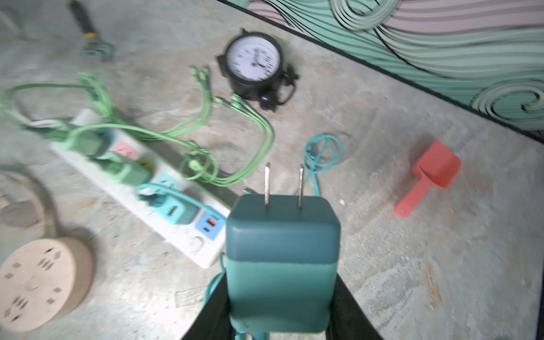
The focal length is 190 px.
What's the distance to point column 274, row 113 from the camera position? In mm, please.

I'd estimate 343 mm.

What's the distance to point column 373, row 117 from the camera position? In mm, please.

I'd estimate 347 mm.

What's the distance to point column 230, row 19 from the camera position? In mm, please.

I'd estimate 390 mm.

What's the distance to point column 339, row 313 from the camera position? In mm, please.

I'd estimate 63 mm.

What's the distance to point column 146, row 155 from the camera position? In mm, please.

I'd estimate 288 mm.

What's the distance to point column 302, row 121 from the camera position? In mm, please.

I'd estimate 341 mm.

